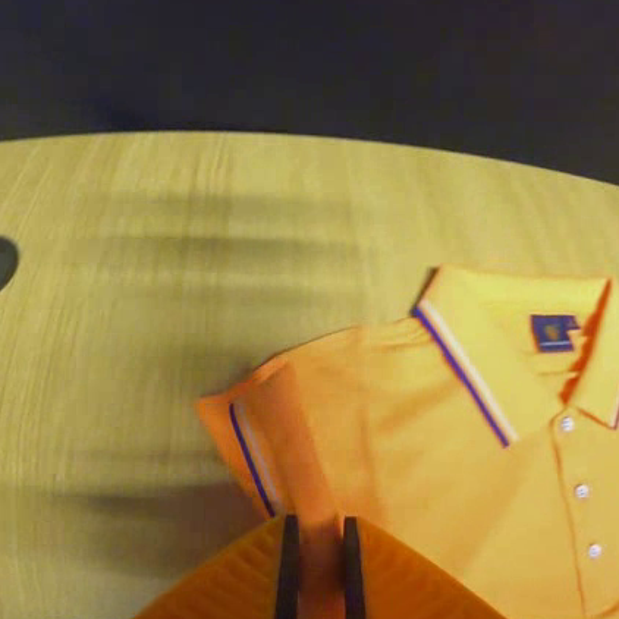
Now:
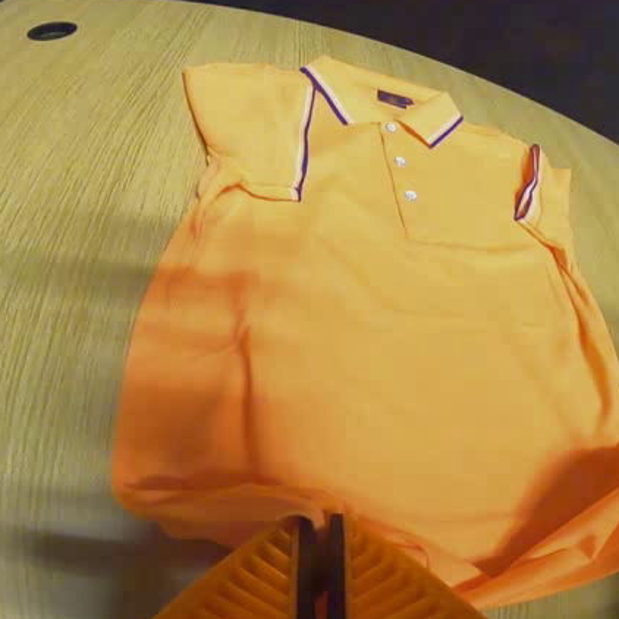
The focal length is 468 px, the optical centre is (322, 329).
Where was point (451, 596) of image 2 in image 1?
on the gripper
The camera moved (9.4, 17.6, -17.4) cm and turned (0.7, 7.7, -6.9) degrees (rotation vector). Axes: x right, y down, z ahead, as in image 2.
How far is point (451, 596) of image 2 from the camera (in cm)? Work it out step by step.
In image 1: it moves with the camera, so can't triangulate
Depth by eye ≈ 9.3 cm
